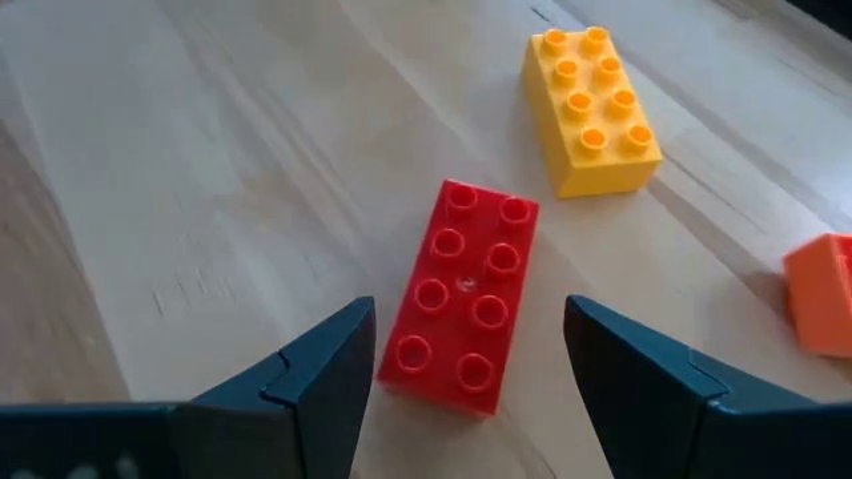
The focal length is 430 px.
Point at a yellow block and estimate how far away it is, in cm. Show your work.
Pixel: (591, 92)
Endpoints: (566, 32), (613, 193)
Span in the image = √((613 - 566)² + (193 - 32)²) = 168 px
Actual span ≈ 6.4 cm
Distance = focal length · actual span / span in the image = 430 · 6.4 / 168 = 16.4 cm
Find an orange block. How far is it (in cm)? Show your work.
Pixel: (820, 292)
Endpoints: (817, 237), (817, 354)
Span in the image = 354 - 237 = 117 px
Actual span ≈ 3.5 cm
Distance = focal length · actual span / span in the image = 430 · 3.5 / 117 = 12.9 cm
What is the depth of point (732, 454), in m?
0.05
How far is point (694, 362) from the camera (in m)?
0.07
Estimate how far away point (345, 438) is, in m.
0.08
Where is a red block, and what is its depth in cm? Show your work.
Pixel: (463, 296)
Endpoints: (434, 403), (489, 190)
Span in the image = √((489 - 434)² + (403 - 190)²) = 220 px
Actual span ≈ 6.4 cm
Distance = focal length · actual span / span in the image = 430 · 6.4 / 220 = 12.5 cm
